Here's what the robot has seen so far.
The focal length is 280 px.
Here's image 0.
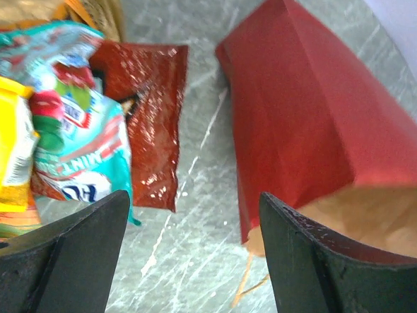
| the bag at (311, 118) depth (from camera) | 24 centimetres |
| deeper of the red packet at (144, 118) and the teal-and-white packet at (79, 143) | the red packet |
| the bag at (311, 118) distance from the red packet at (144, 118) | 15 centimetres |
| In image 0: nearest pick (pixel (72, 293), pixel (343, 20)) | pixel (72, 293) |
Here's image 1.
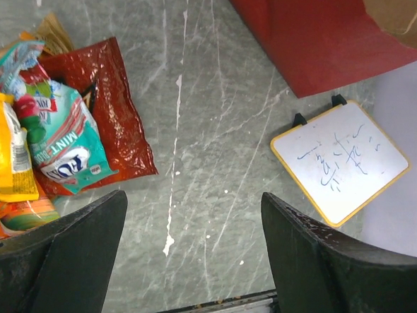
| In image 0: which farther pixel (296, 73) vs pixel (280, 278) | pixel (296, 73) |
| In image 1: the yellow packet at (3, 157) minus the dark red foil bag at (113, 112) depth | -6 centimetres |
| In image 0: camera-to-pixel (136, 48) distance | 23 centimetres |
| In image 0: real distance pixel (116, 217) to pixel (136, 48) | 16 centimetres |
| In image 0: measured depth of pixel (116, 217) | 13 centimetres |
